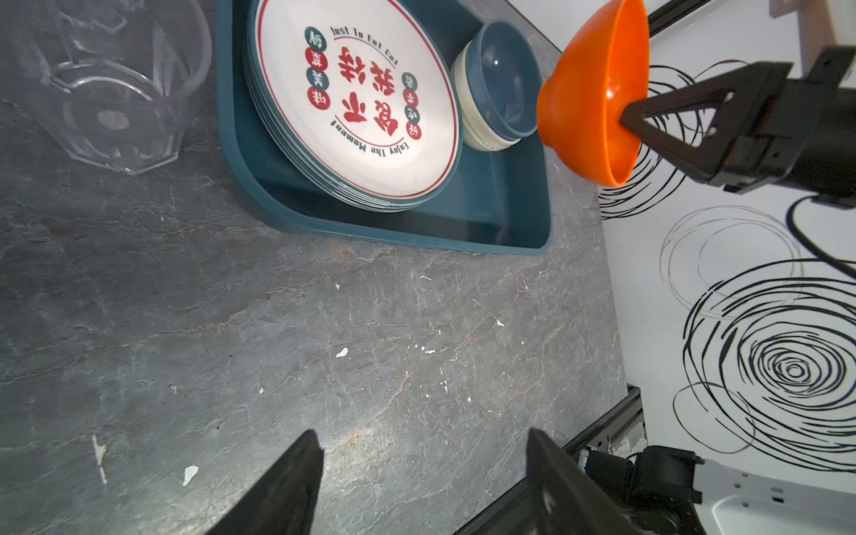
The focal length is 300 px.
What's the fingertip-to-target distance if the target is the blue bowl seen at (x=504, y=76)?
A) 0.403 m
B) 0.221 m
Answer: A
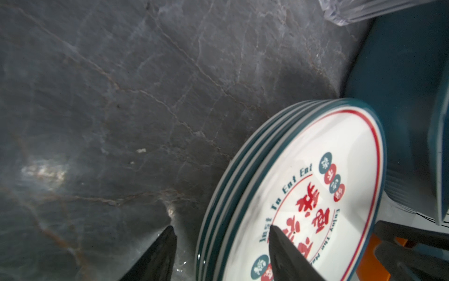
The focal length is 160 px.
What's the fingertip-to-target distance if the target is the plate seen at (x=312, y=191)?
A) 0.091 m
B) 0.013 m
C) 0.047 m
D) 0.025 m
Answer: A
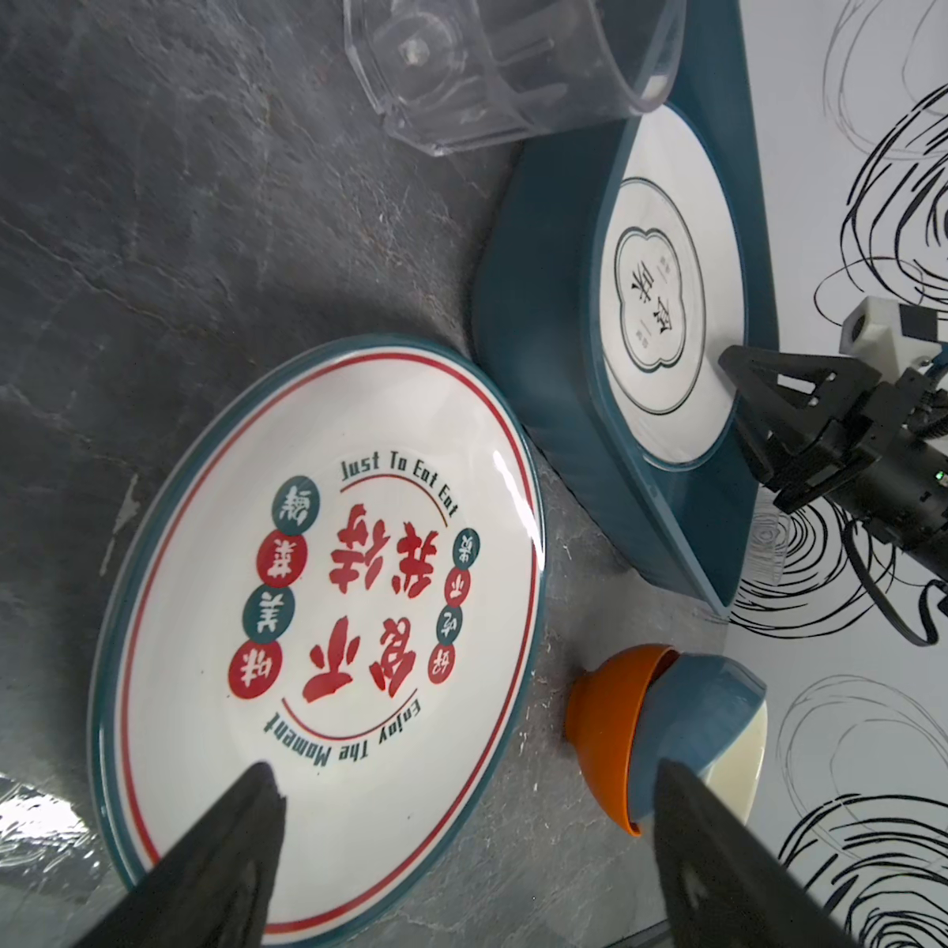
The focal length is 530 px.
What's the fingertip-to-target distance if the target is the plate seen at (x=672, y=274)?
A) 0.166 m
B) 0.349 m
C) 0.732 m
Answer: B
